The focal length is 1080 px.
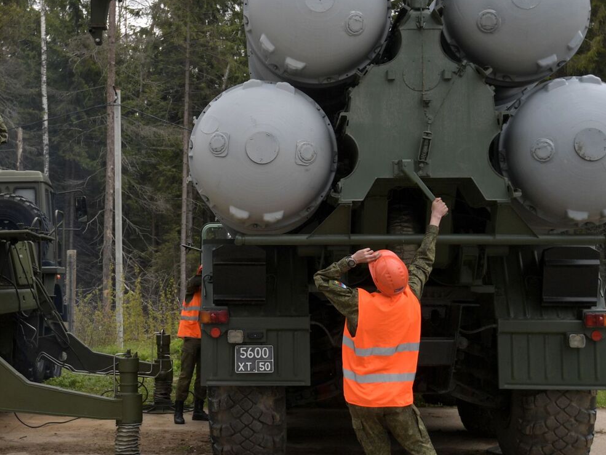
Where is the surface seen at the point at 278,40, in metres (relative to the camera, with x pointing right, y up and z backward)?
(-0.15, 1.14, -6.59)

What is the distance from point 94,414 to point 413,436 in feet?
8.50

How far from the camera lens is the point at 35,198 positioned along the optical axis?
11556mm

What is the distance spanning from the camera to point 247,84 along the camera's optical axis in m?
6.55

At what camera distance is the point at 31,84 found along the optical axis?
33043 mm

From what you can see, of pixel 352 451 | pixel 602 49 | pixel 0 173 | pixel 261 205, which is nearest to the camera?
pixel 261 205

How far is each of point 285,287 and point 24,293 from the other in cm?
338

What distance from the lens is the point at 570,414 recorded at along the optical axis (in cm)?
721

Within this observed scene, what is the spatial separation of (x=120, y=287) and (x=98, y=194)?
46.9ft

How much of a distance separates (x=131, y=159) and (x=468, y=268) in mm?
24741

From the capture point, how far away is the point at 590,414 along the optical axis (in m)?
7.25

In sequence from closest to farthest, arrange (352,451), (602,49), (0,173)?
(352,451), (0,173), (602,49)

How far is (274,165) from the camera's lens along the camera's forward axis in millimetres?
6325

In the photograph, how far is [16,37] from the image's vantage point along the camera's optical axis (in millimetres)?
27755

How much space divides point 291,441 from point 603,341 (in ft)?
10.2

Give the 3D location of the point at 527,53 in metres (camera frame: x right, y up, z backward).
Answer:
(1.37, 1.07, -6.74)

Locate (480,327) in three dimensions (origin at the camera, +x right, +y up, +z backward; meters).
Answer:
(1.21, -0.68, -7.57)

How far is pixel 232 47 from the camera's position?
27.3 meters

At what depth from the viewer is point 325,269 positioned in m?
6.22

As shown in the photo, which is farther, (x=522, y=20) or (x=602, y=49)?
(x=602, y=49)

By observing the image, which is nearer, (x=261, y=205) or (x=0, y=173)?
(x=261, y=205)

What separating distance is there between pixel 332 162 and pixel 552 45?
5.02ft

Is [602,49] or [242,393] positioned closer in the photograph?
[242,393]
